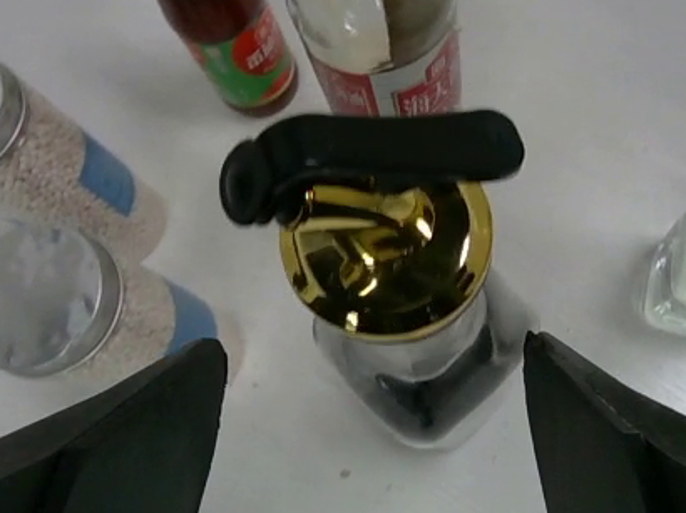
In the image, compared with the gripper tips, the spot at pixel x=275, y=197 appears higher.
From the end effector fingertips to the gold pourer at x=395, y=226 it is 6 cm.
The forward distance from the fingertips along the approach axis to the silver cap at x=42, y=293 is 6 cm.
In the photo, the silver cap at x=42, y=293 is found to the left of the gripper.
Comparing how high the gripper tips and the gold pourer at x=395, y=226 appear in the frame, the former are lower.
